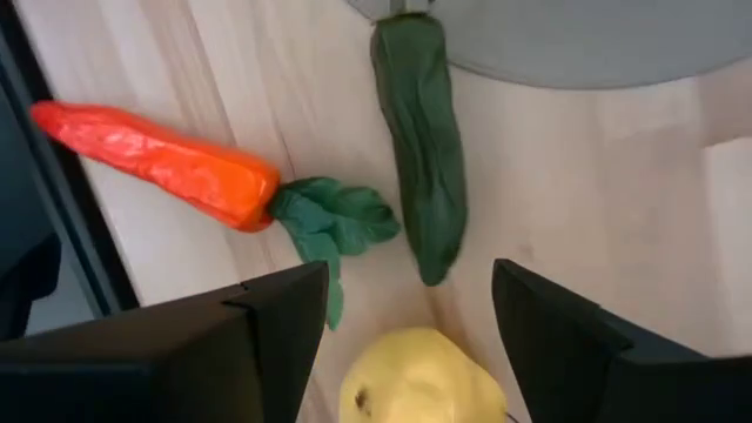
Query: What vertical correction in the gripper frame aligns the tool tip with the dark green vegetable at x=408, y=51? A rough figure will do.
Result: The gripper should go 6 centimeters up.
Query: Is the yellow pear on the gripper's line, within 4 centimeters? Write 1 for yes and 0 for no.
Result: 0
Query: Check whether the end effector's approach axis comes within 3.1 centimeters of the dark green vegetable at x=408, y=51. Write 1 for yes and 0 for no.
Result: 0
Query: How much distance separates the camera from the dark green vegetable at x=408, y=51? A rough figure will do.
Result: It's 17 centimeters away.
